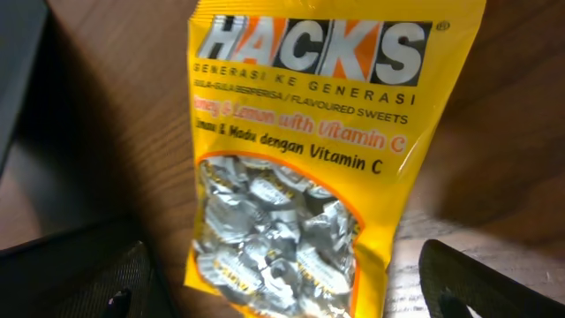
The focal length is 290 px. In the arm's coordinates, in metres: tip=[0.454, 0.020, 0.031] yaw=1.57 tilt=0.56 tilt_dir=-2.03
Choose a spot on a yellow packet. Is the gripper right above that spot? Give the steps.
Yellow packet: pixel (308, 151)
Spot straight below the gripper: (303, 240)
Gap right in the picture ≈ 0.002 m
Gap up in the picture ≈ 0.035 m
Picture right, in the arm's axes = (cos(yaw), sin(yaw)) = (cos(1.57), sin(1.57)) = (0.001, 1.000)
Picture up, in the arm's axes = (-sin(yaw), cos(yaw)) = (-1.000, 0.001)
Move = gap right × picture right + gap up × picture up = 0.002 × (0.001, 1.000) + 0.035 × (-1.000, 0.001) = (-0.035, 0.002) m
New position = tip + move = (0.454, 0.020) + (-0.035, 0.002) = (0.419, 0.022) m
Distance to move = √((-0.035)² + 0.002²) = 0.035 m
Lined up (within 0.02 m)? 0.035 ≥ 0.02, so no
